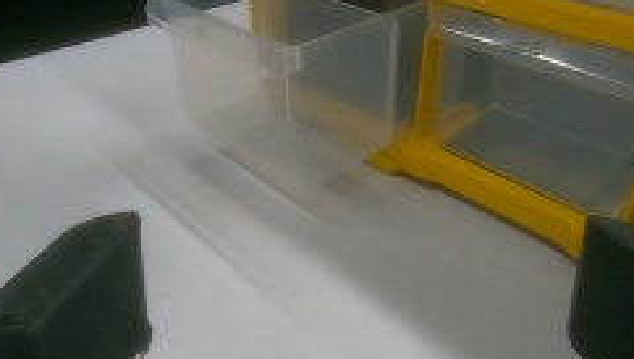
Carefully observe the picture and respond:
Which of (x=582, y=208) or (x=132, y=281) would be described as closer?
(x=132, y=281)

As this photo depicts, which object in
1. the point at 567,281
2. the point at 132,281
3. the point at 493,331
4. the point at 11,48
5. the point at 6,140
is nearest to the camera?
the point at 132,281

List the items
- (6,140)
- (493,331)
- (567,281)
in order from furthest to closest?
(6,140) > (567,281) > (493,331)

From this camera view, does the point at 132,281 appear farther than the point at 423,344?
No

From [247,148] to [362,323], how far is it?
133 mm

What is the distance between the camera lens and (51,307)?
65mm

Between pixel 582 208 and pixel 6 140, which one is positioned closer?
pixel 582 208

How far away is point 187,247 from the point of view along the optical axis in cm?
29.6

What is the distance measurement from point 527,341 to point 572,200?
0.078 metres

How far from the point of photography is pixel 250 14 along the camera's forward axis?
363mm

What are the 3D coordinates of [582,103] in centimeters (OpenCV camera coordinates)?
(12.2, -3.5, 26.6)

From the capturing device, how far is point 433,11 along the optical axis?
0.293 metres

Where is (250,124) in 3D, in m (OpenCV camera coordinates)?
(-0.037, -0.030, 0.317)

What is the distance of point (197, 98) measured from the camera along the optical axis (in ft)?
1.130

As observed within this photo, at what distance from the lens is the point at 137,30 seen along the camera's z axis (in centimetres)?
57.3

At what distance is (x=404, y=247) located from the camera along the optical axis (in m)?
0.299

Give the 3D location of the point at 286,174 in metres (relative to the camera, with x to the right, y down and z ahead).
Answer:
(-0.017, -0.003, 0.314)

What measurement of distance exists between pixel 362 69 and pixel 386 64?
0.017 meters

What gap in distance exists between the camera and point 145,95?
1.480ft

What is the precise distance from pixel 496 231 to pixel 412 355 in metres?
0.100

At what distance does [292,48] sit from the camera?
0.249 m

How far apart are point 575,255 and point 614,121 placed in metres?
0.067

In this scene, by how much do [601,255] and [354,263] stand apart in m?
0.200
